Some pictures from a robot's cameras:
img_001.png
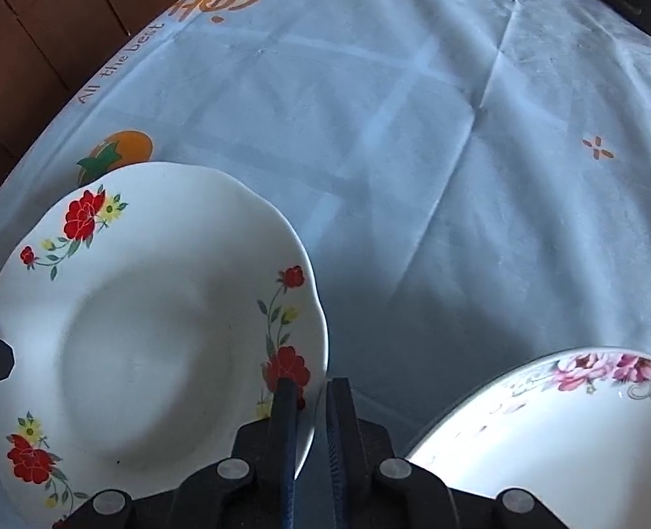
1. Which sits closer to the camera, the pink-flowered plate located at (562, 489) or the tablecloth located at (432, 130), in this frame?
The pink-flowered plate.
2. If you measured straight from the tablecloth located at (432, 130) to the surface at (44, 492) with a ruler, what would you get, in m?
Roughly 0.263 metres.
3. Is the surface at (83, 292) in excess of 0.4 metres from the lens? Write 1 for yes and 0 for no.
0
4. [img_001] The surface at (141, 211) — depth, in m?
Roughly 0.178 metres.
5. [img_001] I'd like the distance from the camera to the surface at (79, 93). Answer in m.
Roughly 0.265 metres.
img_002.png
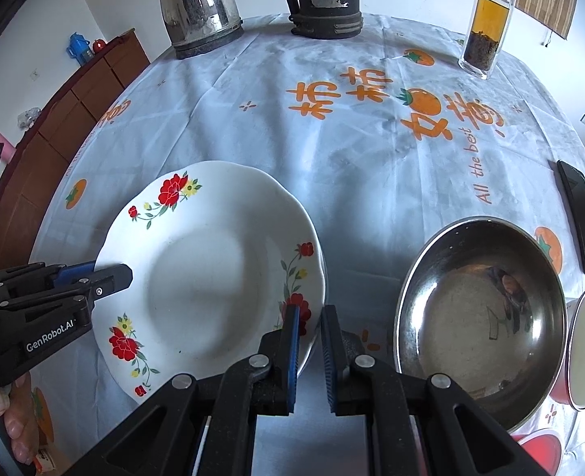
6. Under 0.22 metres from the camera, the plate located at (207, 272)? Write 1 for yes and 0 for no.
1
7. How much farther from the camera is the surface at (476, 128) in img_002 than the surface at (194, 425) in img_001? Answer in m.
0.069 metres.
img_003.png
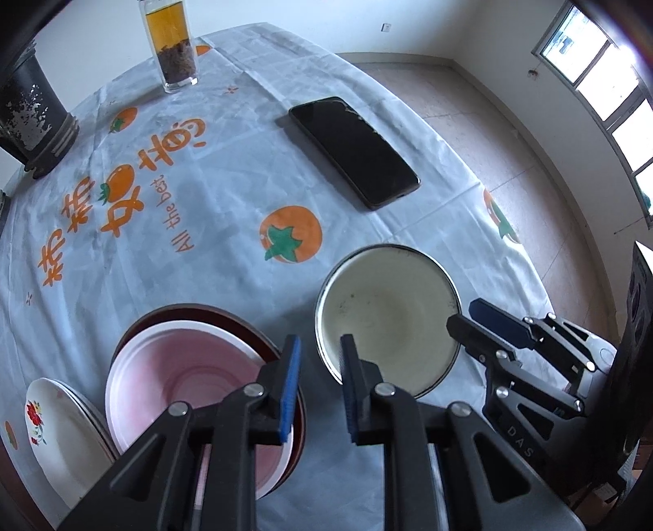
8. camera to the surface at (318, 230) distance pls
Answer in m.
Roughly 0.216 metres.
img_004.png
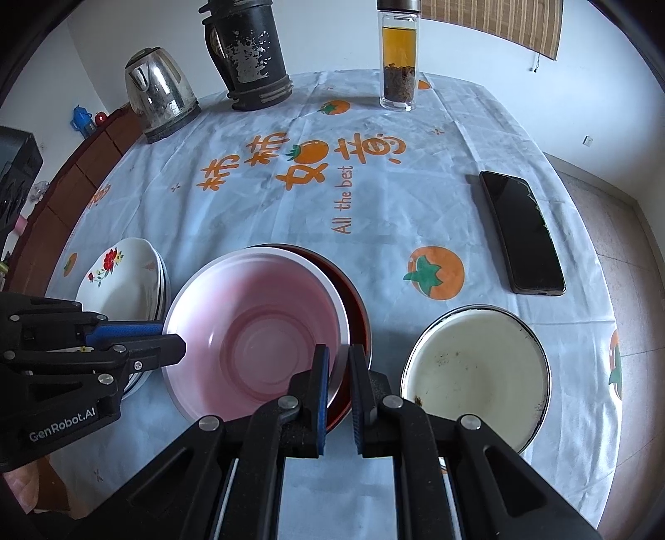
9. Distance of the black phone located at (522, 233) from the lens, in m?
Roughly 0.215 metres.
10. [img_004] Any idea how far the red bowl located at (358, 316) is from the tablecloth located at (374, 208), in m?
Roughly 0.148 metres.
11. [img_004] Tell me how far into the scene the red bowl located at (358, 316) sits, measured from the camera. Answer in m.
Roughly 0.141 metres.
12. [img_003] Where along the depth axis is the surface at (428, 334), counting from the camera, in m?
Roughly 0.170 metres.
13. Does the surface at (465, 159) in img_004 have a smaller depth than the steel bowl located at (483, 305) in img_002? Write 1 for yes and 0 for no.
0
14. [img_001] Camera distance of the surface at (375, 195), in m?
Roughly 0.191 metres.
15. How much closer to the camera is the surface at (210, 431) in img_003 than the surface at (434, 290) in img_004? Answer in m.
0.143 metres.
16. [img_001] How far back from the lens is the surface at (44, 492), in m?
Roughly 0.122 metres.
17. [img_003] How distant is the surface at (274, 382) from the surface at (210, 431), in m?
Roughly 0.030 metres.
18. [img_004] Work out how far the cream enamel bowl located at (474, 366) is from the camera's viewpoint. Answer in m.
Roughly 0.173 metres.
